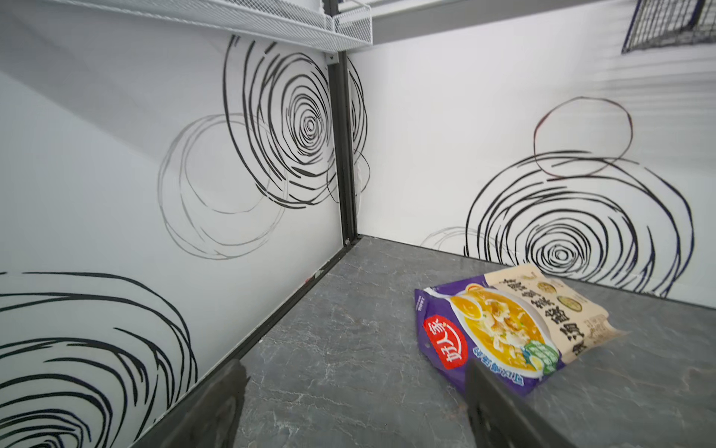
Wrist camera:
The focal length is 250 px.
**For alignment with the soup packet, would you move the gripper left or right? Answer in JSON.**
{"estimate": "right"}

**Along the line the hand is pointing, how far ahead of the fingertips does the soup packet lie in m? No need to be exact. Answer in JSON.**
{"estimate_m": 0.18}

